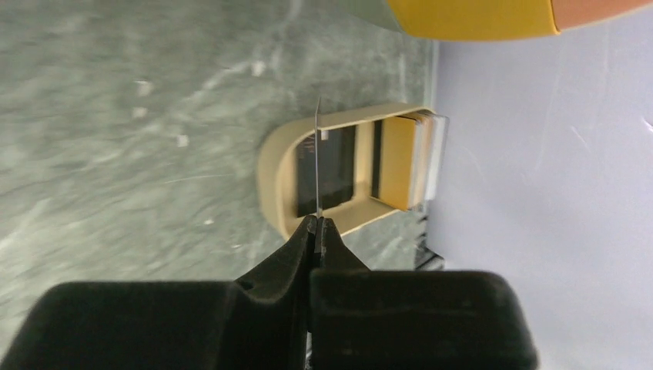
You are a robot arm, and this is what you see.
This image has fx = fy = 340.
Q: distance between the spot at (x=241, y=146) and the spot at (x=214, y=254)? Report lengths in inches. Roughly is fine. 4 inches
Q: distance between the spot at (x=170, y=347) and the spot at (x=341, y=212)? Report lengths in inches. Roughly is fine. 12 inches
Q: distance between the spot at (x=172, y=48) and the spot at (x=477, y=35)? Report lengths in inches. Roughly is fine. 7 inches
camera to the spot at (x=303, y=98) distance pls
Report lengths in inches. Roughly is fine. 11 inches
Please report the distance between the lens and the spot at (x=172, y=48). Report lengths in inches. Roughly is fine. 8 inches
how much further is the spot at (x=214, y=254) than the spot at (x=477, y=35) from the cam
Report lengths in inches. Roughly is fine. 5 inches
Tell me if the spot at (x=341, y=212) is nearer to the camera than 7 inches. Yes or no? no
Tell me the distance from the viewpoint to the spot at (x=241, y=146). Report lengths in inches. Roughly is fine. 10 inches
